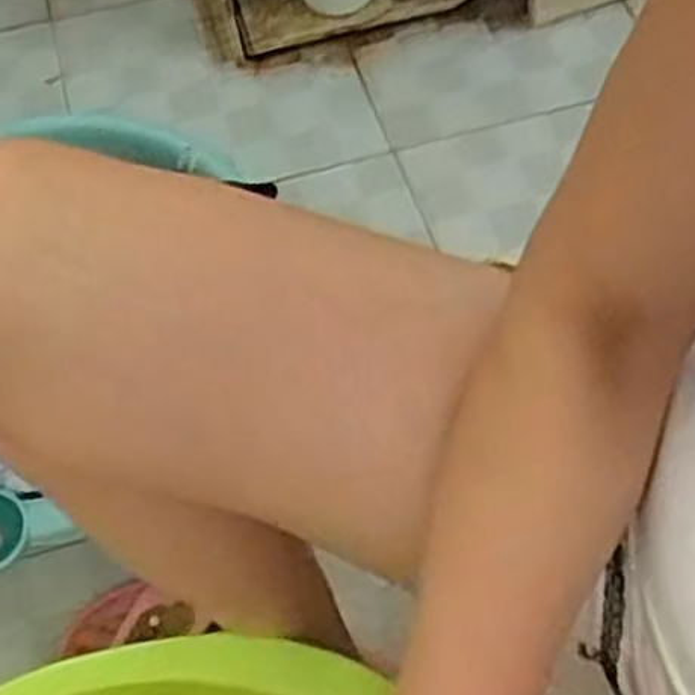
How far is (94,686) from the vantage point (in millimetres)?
611

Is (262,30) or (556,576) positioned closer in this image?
(556,576)

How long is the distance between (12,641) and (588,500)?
55.9 centimetres

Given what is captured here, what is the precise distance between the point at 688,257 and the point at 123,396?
22.0 centimetres

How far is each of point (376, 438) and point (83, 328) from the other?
0.427ft

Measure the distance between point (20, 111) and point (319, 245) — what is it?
0.699 m

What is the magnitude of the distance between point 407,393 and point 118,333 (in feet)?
0.409

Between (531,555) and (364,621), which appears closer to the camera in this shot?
(531,555)

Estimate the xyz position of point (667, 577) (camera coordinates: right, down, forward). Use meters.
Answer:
(0.119, 0.085, 0.410)

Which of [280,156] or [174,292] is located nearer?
[174,292]

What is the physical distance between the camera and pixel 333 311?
17.94 inches

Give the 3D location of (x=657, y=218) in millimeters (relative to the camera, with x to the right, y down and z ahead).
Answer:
(100, -42, 344)

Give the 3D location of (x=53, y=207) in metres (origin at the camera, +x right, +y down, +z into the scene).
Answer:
(-0.114, -0.054, 0.408)

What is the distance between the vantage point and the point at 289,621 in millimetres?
611

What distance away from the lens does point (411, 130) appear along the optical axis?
3.296 ft

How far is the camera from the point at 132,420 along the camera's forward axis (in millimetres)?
429

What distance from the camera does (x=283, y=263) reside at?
45.1 cm

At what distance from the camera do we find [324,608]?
0.614 m

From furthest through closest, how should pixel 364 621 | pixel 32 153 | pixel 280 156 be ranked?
pixel 280 156
pixel 364 621
pixel 32 153

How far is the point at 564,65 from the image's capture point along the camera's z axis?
3.358ft

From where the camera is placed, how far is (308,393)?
451 mm

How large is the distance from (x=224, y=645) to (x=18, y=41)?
2.305 ft

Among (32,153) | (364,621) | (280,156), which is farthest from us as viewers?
(280,156)
